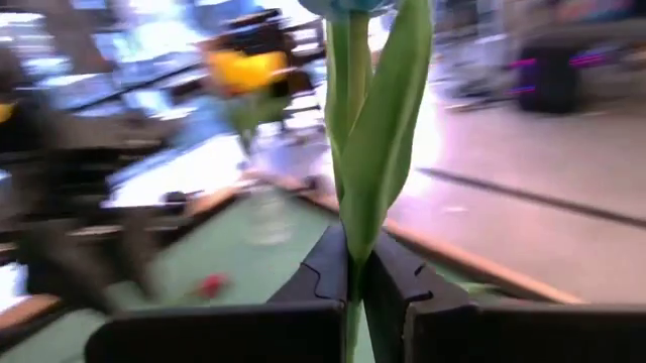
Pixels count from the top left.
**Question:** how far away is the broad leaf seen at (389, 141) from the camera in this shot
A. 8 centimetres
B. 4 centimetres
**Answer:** A

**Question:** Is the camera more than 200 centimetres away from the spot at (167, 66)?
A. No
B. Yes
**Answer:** B

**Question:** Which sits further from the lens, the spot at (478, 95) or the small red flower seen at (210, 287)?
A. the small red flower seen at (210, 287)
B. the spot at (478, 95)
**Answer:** B

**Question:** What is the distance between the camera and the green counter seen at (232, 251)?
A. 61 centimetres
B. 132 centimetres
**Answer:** A

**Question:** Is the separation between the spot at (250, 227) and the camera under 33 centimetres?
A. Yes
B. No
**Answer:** B

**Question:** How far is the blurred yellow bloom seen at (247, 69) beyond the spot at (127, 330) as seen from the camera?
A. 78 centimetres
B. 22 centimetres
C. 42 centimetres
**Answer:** C

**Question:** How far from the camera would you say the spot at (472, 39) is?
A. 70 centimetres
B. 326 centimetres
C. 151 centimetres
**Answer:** B

